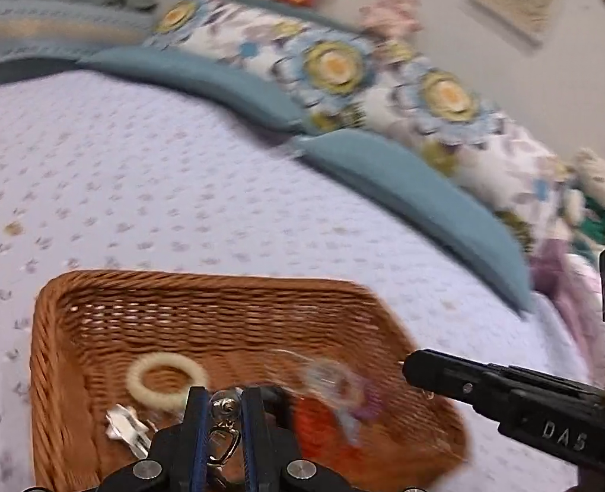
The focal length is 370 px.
[request] Guess how far the spot at (530, 429) is from the lens.
[reply] 10.4 centimetres
[request] Guess how far the spot at (106, 219) is from the lens.
[reply] 35.2 centimetres
[request] Guess how far the spot at (60, 464) is from the lens.
[reply] 10.5 centimetres
[request] Guess how far the spot at (232, 489) is from the lens.
[reply] 16.6 centimetres
[request] Guess how far the spot at (21, 95) is from the lens.
[reply] 57.4 centimetres
[request] Guess how far the spot at (121, 314) is from the lens.
[reply] 22.0 centimetres
[request] how far is the spot at (60, 464) from the spot at (193, 86) in real life
[reply] 84.5 centimetres
[request] From the viewpoint of this shot, is the spot at (193, 86) under 30 centimetres away?
[reply] nope
